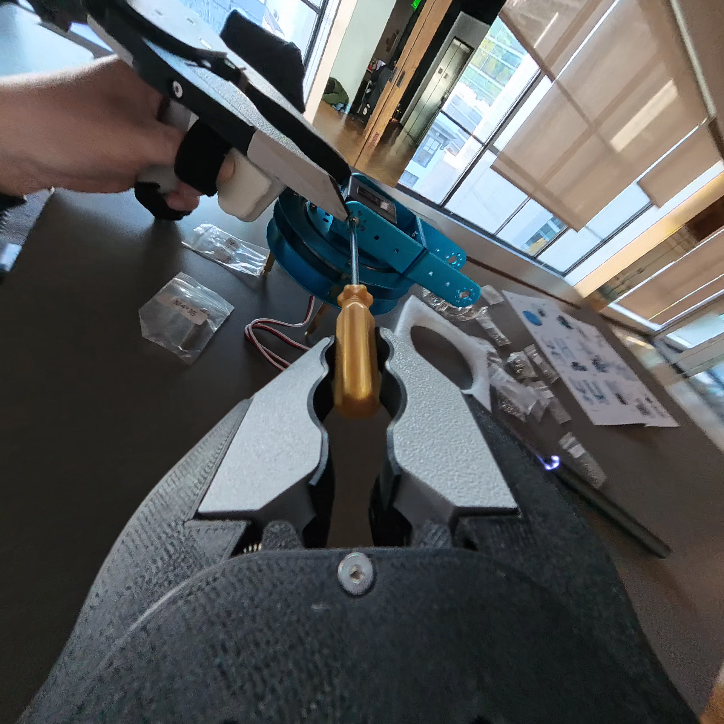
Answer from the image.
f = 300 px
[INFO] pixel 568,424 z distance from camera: 399 mm
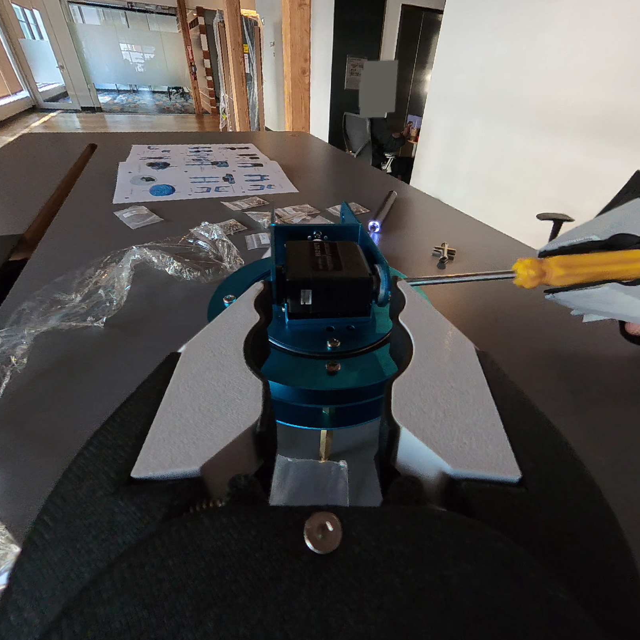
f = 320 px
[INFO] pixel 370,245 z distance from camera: 170 mm
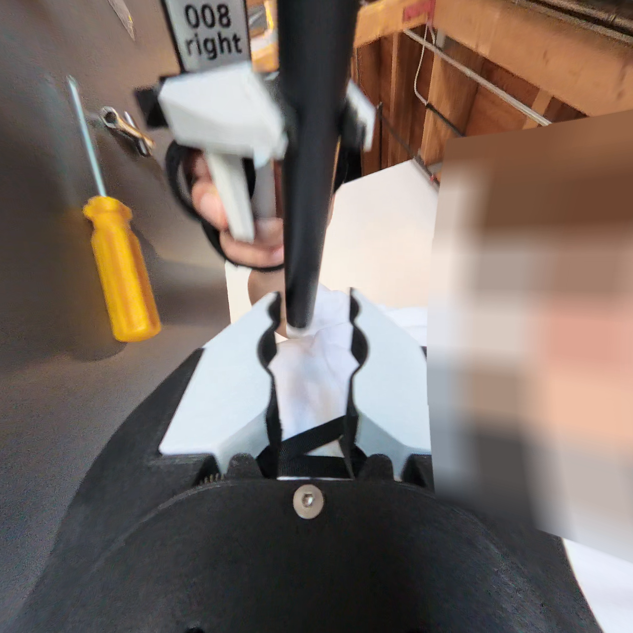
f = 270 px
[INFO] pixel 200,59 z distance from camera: 157 mm
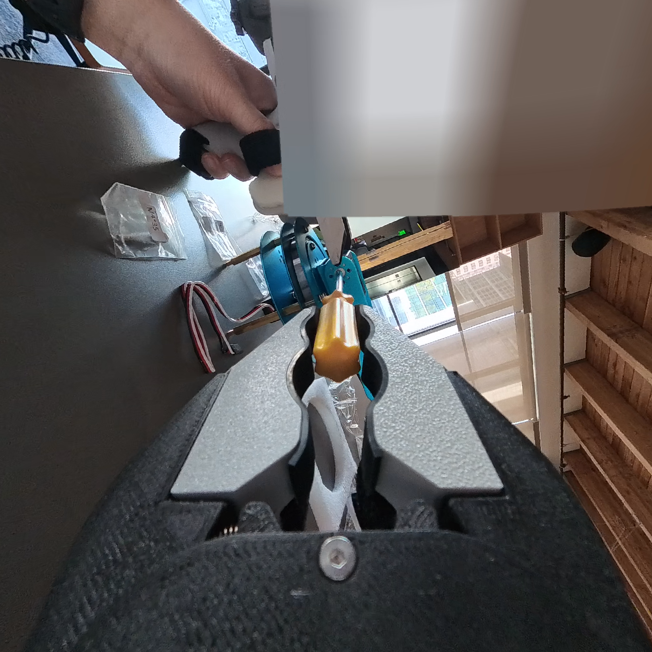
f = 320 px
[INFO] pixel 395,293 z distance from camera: 4208 mm
